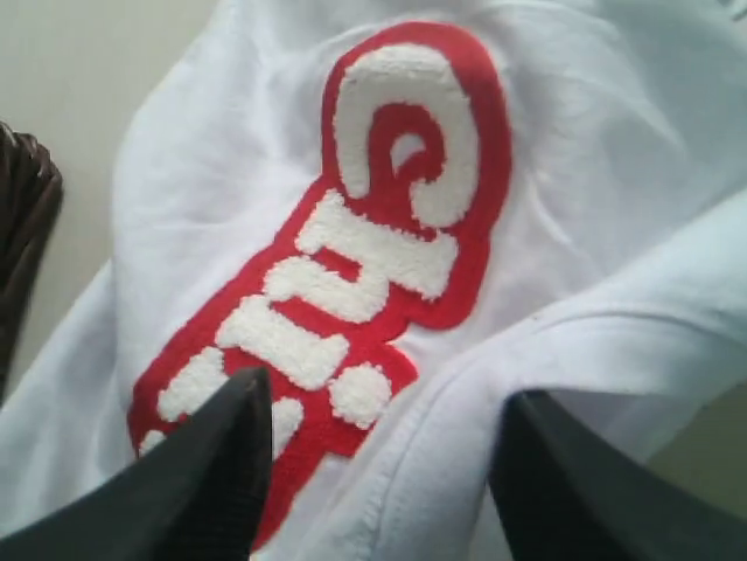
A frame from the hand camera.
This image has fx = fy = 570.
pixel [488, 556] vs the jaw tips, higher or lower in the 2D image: Lower
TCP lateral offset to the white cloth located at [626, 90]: Right by 0.075m
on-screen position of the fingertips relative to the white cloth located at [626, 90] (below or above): Below
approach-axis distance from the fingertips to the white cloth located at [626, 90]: 0.081m
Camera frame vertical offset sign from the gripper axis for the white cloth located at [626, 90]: Up
